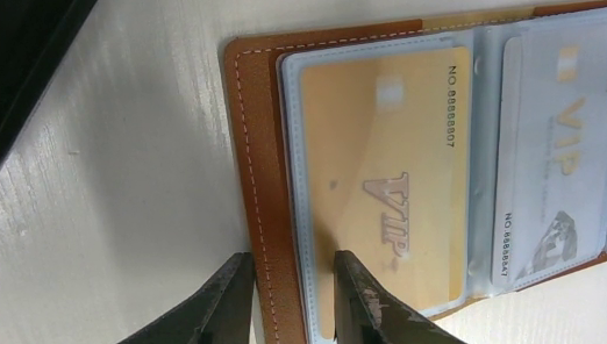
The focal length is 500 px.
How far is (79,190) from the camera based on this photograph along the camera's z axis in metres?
0.125

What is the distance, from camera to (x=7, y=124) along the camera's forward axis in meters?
0.088

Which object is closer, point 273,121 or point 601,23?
point 273,121

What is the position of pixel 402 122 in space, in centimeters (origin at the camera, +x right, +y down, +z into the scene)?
(2.9, -1.4, 14.7)

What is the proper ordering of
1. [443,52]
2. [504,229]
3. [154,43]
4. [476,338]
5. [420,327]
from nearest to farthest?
1. [420,327]
2. [154,43]
3. [443,52]
4. [504,229]
5. [476,338]

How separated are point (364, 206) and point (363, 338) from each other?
0.069 m

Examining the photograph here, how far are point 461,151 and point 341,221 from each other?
4.4cm

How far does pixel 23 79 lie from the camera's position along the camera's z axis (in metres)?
0.087

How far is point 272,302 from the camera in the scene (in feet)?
0.493

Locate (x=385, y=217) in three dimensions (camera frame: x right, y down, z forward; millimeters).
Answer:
(25, 14, 153)

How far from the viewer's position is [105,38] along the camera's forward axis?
0.120 m

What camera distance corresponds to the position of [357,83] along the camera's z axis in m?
0.139

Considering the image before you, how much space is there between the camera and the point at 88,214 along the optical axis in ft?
0.418

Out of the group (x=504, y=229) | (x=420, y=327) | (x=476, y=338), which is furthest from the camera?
(x=476, y=338)

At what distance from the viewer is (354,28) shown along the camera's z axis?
0.140 m

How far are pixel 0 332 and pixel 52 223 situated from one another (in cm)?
3.3

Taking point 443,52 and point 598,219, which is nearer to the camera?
point 443,52

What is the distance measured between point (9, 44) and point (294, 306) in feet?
0.344

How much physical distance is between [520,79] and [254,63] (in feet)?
0.278

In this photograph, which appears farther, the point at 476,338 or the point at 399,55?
the point at 476,338

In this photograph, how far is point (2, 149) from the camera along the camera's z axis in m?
0.090

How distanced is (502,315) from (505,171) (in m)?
0.065

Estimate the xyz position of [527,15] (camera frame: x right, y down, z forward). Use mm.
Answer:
(71, -49, 161)
